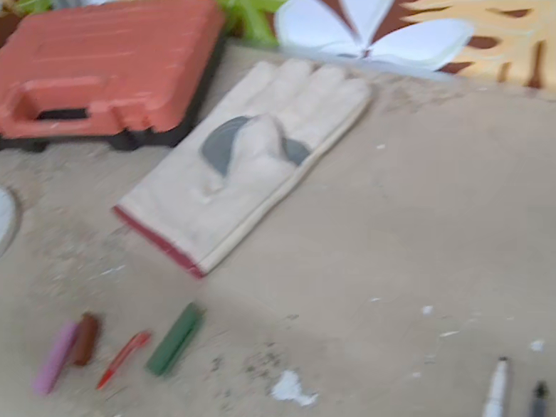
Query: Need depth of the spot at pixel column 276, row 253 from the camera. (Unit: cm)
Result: Estimated at 39.5 centimetres.
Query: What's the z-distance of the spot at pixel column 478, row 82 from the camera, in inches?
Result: Depth: 19.0 inches.
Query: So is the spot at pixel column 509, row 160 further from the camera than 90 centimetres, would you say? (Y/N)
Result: N
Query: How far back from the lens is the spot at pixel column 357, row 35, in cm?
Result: Roughly 56.3 centimetres.
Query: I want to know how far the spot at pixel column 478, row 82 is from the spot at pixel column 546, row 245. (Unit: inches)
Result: Roughly 7.4 inches.
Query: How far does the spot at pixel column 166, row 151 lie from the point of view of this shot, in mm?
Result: Its depth is about 509 millimetres.
